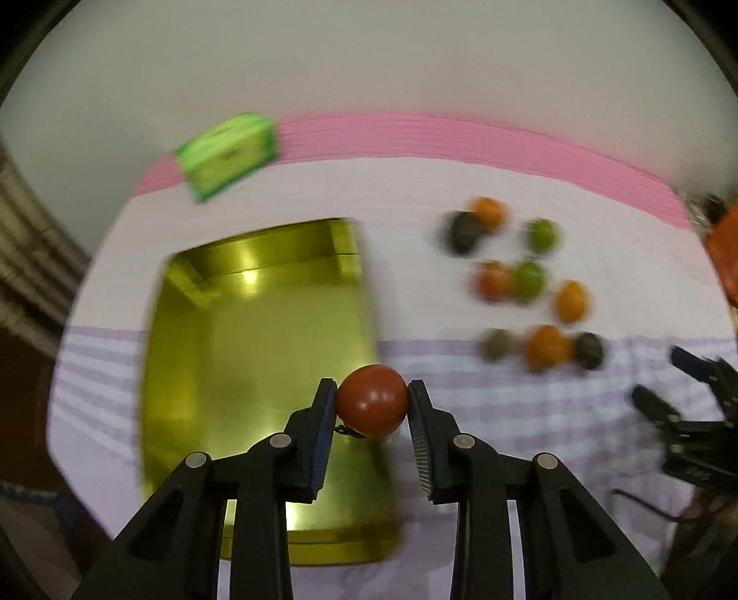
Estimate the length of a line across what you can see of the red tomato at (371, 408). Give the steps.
Real size ~ 3.1 cm
Opposite edges: (371, 364), (371, 439)
Size in pixels = 439 - 364 = 75 px
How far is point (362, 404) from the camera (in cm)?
10.5
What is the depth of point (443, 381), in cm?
20.1
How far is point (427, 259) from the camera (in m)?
0.252
